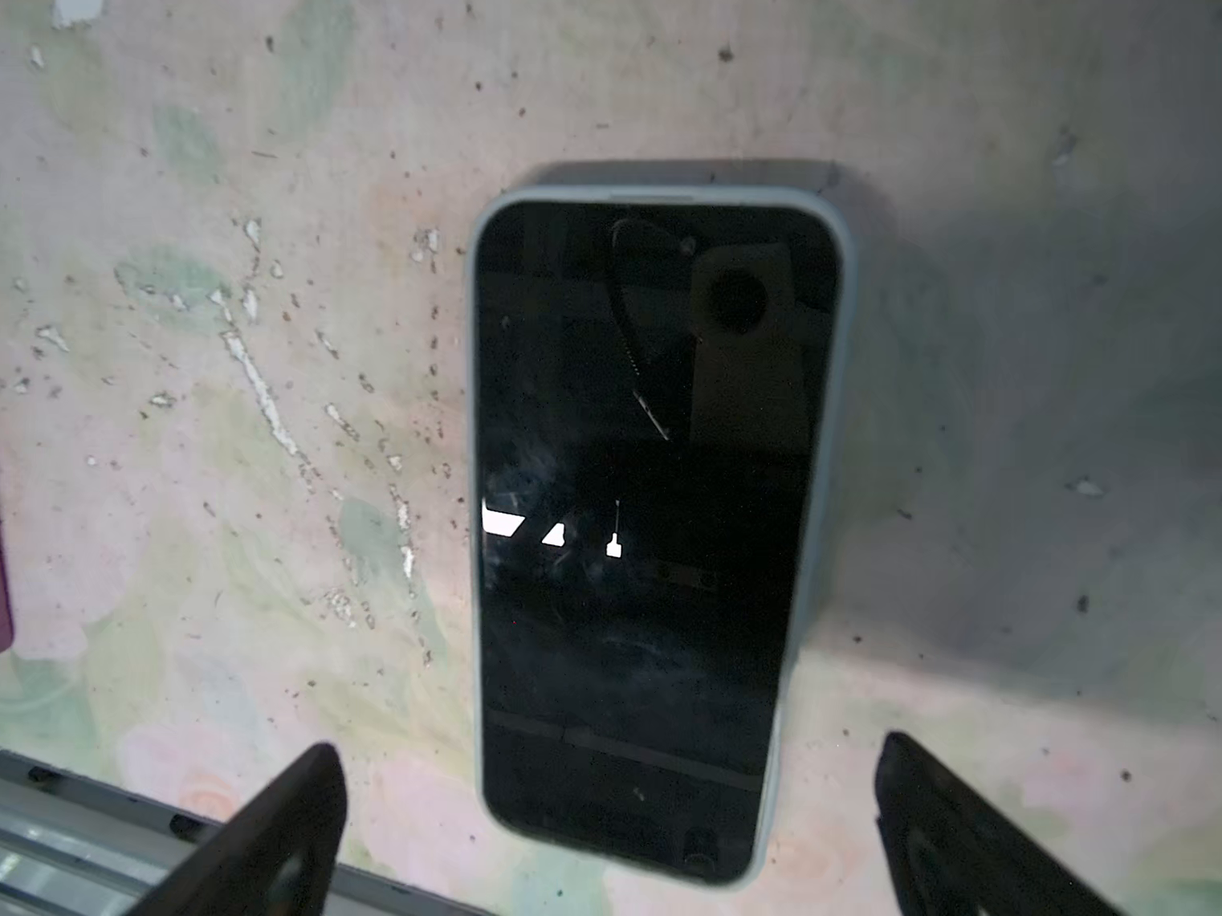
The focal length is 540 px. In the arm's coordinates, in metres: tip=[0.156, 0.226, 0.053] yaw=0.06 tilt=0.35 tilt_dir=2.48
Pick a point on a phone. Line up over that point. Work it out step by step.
Phone: pixel (650, 536)
Going straight down, the gripper lands at: (631, 660)
Offset right in the image ≈ 0.004 m
Offset up in the image ≈ 0.028 m
Image right, in the arm's axes = (cos(yaw), sin(yaw)) = (cos(0.06), sin(0.06)) = (0.998, 0.060)
Image up, in the arm's axes = (-sin(yaw), cos(yaw)) = (-0.060, 0.998)
Move = offset right * image right + offset up * image up = 0.004 * (0.998, 0.060) + 0.028 * (-0.060, 0.998) = (0.002, 0.028) m
Goal = tip + move = (0.156, 0.226) + (0.002, 0.028) = (0.158, 0.254) m
Distance to move = sqrt(0.002^2 + 0.028^2) = 0.028 m
Lined up already (within 0.02 m)? 0.028 >= 0.02, so no
